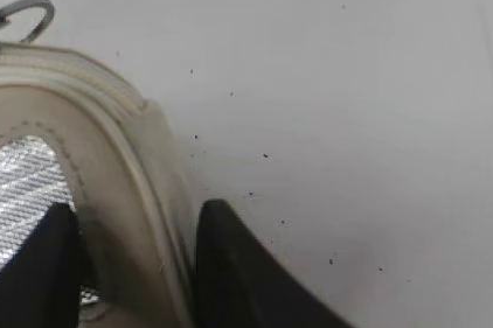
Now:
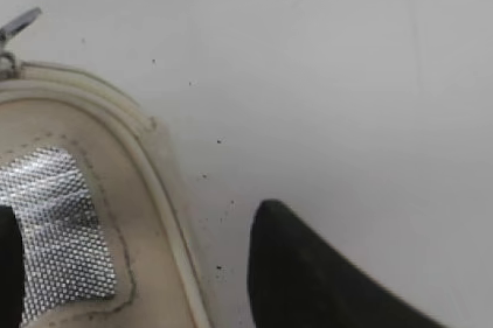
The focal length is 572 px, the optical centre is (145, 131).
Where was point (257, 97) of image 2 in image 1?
[309, 104]
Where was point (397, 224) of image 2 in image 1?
[479, 245]
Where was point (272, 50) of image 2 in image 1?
[324, 54]
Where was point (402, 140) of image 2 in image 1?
[480, 149]
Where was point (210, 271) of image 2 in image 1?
hidden
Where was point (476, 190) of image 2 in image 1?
out of view
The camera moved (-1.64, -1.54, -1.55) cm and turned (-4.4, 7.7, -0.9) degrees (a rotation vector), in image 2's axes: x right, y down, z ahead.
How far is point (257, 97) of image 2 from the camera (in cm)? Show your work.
Same point in image 1: (309, 104)
Lens distortion: small
With the camera's turn undone = (309, 104) rotated by (4.4, -7.7, 0.9) degrees = (230, 63)
Disparity in y = 63 - 97 = -34 px
Pixels from centre = 63 - 131 = -68 px
Depth = (focal length · move down - pixels from centre · move ahead) / disparity = (572 · (-1.54) - (-68) · (-1.55)) / (-34) = (-880.88 - 105.4) / (-34) = -986.28 / (-34) = 29.0 cm
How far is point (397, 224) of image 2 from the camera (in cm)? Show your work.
Same point in image 1: (479, 245)
Lens distortion: small
With the camera's turn undone = (479, 245) rotated by (4.4, -7.7, 0.9) degrees = (378, 198)
Disparity in y = 198 - 224 = -26 px
Pixels from centre = 198 - 131 = 67 px
Depth = (focal length · move down - pixels from centre · move ahead) / disparity = (572 · (-1.54) - 67 · (-1.55)) / (-26) = (-880.88 - (-103.85)) / (-26) = -777.03 / (-26) = 29.9 cm
